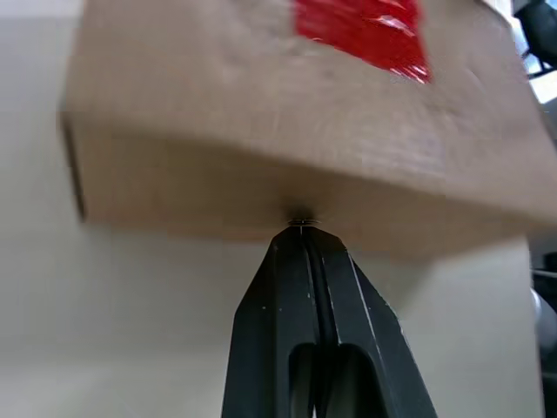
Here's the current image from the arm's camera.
Operator: How long would a straight line from point (290,312) to point (355,16) be, in cm? Roughly is fine. Just the number.
Robot: 8
Operator: Under 11 cm from the camera, point (292,124)? (yes/no)
Robot: Yes.
Operator: Depth estimate for point (371,114), please. Answer in cm. Roughly is fine. Just the number.
Robot: 8
Operator: Distance of point (274,77) from the lens, in cm? Roughly is fine. Just the number.
Robot: 7
Operator: Which is the far one, point (290,312) or point (355,16)?
Robot: point (355,16)
